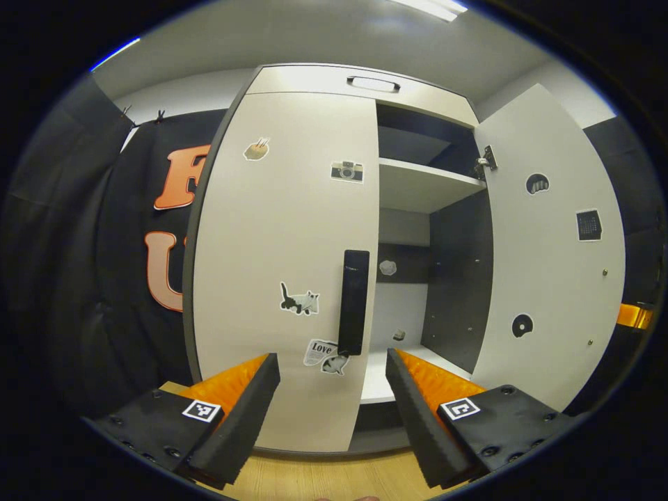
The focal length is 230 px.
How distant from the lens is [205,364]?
25.6 cm

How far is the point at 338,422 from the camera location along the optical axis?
0.886ft

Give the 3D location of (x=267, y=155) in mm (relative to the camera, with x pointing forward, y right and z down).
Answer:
(303, -101, -166)

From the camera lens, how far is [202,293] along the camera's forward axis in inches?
10.56

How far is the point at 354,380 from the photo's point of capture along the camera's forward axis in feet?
0.927

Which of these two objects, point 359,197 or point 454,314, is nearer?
point 359,197

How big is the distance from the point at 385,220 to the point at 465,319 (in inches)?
14.93

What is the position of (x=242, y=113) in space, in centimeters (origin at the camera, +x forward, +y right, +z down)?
(30.9, -16.6, -28.7)

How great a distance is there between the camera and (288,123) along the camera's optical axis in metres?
0.315

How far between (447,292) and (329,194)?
1.388 ft

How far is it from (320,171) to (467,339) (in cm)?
48.1

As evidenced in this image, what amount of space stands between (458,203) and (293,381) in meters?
0.553

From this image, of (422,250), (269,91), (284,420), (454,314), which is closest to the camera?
(284,420)

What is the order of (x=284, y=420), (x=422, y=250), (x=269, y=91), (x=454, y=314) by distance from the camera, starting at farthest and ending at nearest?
(x=422, y=250), (x=454, y=314), (x=269, y=91), (x=284, y=420)

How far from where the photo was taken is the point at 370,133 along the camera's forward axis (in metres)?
0.330

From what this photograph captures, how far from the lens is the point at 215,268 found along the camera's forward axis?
275 millimetres

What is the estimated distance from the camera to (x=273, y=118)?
314 millimetres

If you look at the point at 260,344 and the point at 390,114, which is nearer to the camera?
the point at 260,344

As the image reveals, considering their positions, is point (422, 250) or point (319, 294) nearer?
point (319, 294)

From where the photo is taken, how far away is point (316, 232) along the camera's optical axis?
0.983 ft

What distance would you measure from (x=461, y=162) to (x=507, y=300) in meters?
0.374

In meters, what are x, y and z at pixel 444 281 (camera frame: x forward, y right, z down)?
(0.543, 0.297, 0.093)

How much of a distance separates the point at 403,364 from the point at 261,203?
27.6 centimetres
